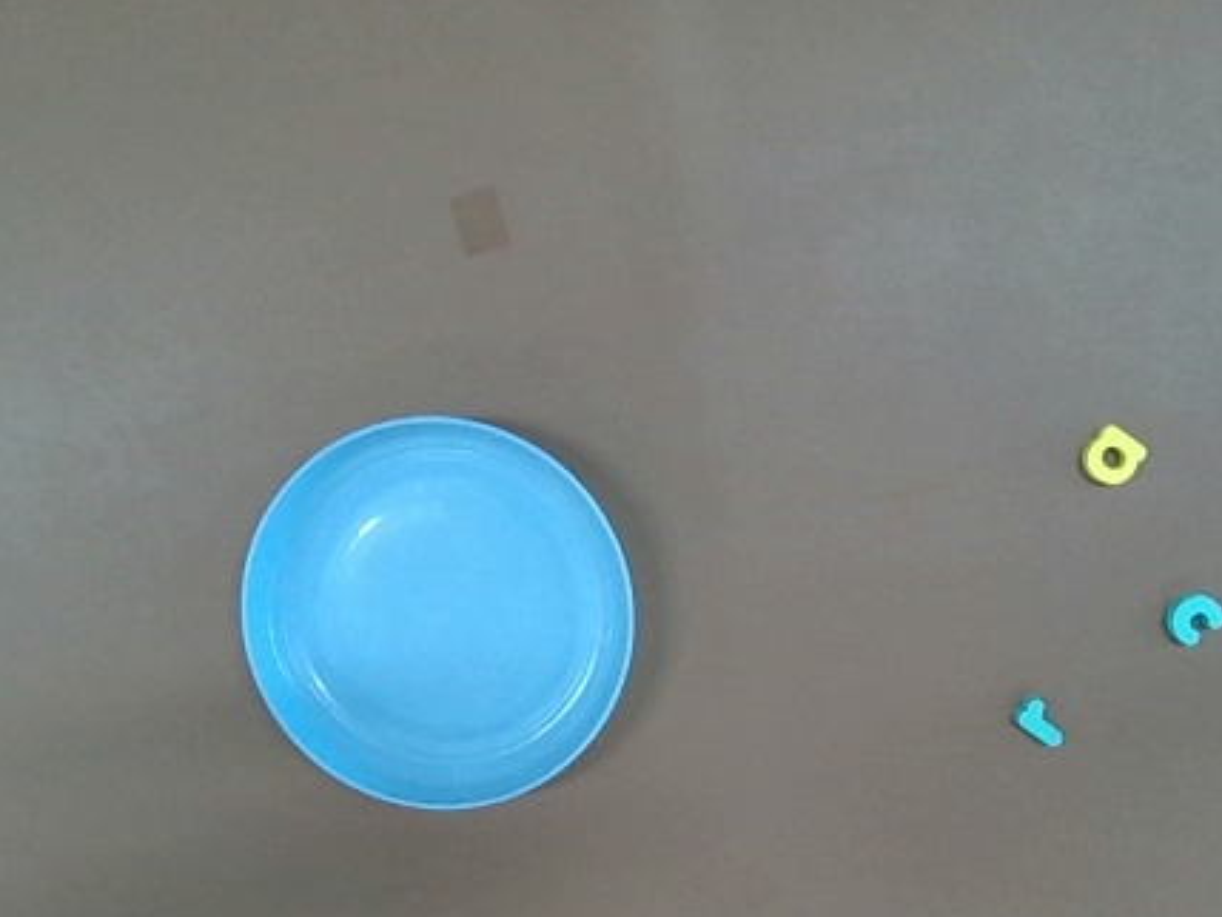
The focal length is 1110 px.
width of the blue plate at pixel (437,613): 20.0 centimetres.
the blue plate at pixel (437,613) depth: 56.8 centimetres.
